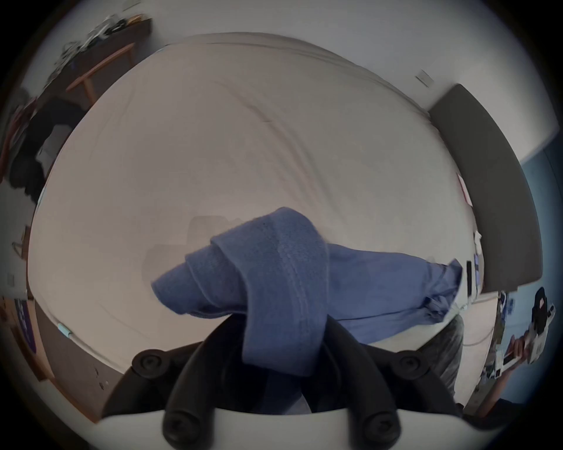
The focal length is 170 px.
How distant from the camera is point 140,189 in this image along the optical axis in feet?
0.695

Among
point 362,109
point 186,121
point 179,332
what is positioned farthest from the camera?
point 362,109

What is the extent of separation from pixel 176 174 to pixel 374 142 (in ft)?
1.604

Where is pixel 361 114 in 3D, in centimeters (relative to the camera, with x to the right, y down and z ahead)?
(26.3, -36.7, 42.7)

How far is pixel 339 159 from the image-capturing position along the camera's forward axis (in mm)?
325

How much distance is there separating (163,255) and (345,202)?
1.040ft

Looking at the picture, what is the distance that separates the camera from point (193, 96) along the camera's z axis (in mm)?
293

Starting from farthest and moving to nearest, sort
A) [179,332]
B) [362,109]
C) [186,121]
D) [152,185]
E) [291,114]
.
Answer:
[362,109] → [291,114] → [186,121] → [152,185] → [179,332]

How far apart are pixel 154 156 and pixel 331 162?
1.137 ft

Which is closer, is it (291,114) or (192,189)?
(192,189)

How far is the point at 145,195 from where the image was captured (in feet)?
0.695

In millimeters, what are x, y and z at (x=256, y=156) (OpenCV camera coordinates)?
(-45, -123, 276)

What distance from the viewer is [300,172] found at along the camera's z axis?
0.288 meters

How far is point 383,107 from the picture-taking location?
51.8 centimetres

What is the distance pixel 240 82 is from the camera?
343 millimetres

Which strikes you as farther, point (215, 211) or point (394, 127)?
point (394, 127)

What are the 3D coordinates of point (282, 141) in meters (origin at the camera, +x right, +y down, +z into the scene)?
(0.002, -0.166, 0.301)

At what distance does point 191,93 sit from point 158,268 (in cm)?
42.2

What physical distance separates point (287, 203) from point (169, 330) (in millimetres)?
266

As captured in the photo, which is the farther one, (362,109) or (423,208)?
(362,109)

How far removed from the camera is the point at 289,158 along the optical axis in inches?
11.48

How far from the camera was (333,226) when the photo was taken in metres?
0.274

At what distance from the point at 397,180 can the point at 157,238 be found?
53.6cm
